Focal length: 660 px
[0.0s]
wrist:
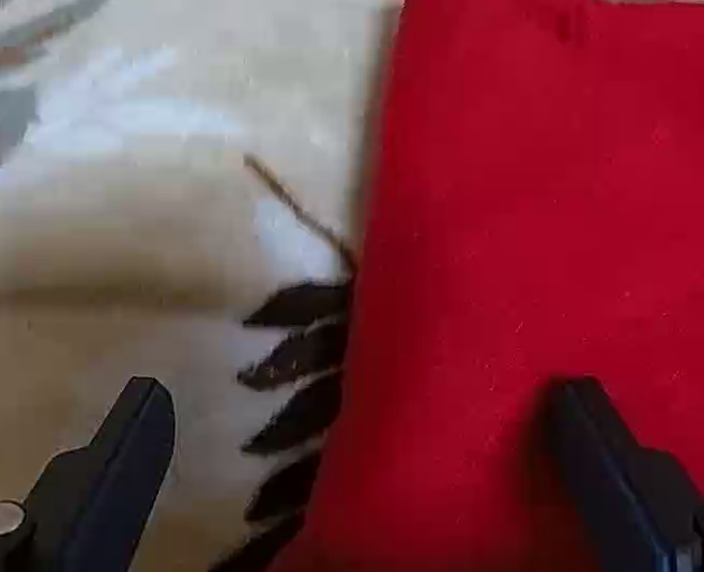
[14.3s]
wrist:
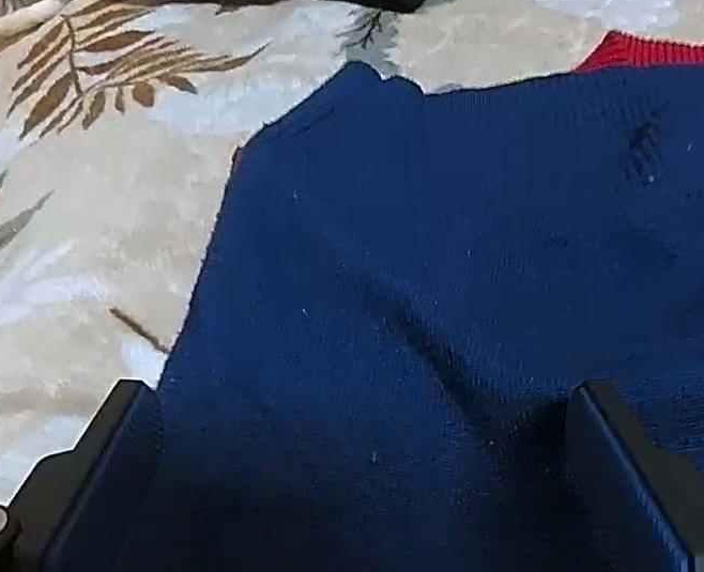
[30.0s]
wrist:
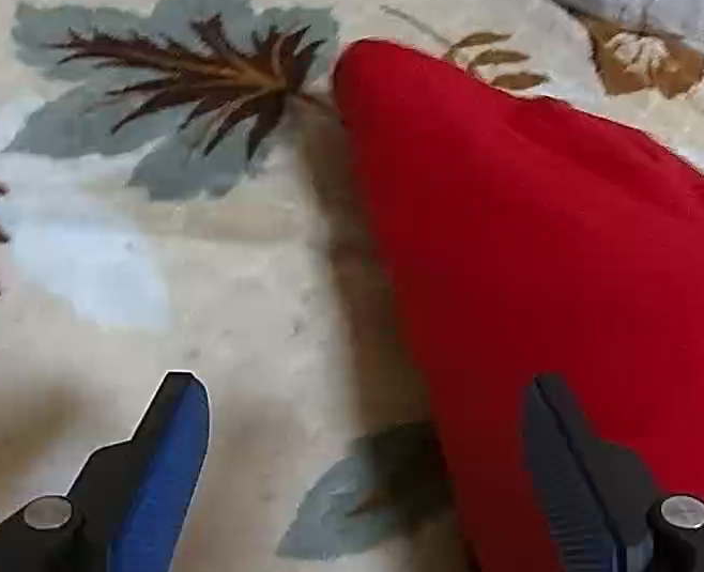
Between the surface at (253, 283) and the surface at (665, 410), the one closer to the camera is the surface at (665, 410).
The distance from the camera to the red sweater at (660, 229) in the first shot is 6 inches.
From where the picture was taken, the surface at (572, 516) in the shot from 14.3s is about 5 inches away.
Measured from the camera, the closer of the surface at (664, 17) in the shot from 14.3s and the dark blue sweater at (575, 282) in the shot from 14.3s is the dark blue sweater at (575, 282) in the shot from 14.3s.
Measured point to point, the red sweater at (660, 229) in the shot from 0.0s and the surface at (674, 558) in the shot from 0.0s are 4 inches apart.
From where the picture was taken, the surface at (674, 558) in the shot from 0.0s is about 3 inches away.
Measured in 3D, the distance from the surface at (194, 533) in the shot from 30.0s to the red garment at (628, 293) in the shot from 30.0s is 5 inches.
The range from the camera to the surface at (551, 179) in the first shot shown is 6 inches.
